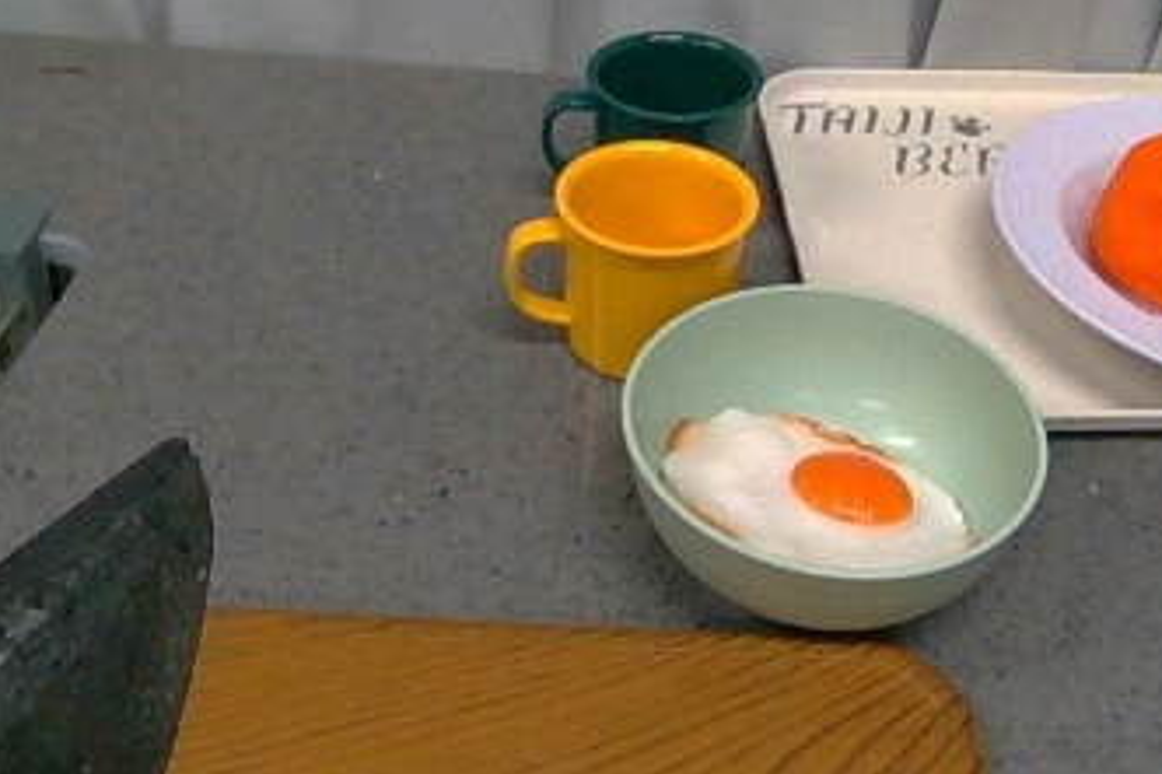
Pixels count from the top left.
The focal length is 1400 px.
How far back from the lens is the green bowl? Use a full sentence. From the lens, the green bowl is about 50.4 centimetres away.
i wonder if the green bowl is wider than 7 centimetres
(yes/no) Yes
